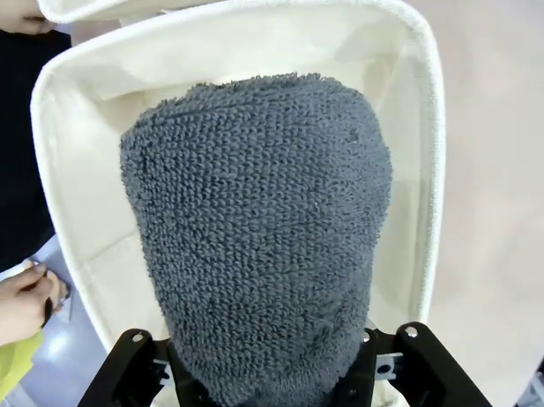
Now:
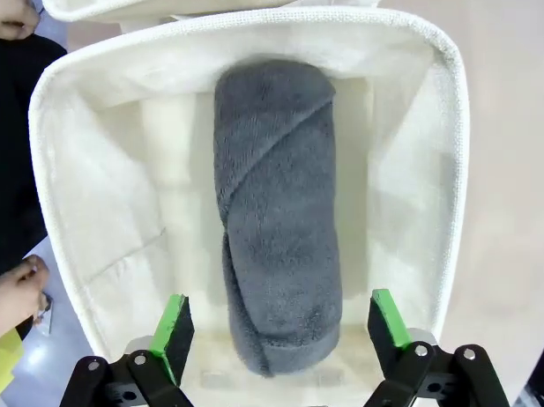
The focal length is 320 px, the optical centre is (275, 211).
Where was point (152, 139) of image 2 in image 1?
hidden
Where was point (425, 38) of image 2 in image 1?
[393, 14]
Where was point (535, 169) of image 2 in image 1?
[540, 151]
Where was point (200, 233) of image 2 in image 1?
hidden
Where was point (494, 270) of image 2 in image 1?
[499, 254]
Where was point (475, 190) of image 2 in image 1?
[477, 172]
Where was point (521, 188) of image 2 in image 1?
[526, 171]
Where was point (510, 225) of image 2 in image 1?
[515, 208]
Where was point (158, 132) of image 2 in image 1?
hidden
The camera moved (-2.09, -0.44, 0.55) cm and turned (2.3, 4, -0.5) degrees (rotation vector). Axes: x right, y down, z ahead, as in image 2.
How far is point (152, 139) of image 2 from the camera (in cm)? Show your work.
In image 1: hidden, so can't triangulate
Depth ≈ 24.7 cm
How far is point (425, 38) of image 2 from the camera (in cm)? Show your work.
In image 1: (393, 14)
Lens distortion: too large to triangulate
Depth ≈ 10.8 cm
